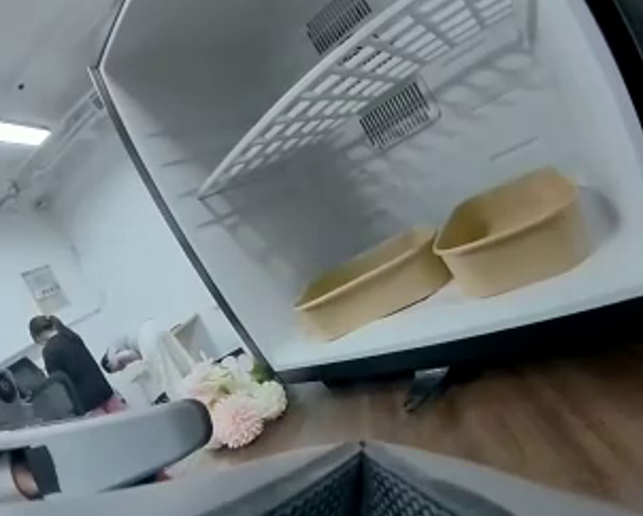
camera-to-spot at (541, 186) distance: 11.0 inches.
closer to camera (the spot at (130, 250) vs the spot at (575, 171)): The spot at (575, 171).
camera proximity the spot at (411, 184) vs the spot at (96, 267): The spot at (411, 184).
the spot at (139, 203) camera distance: 149.5 inches.
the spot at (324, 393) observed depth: 14.0 inches.
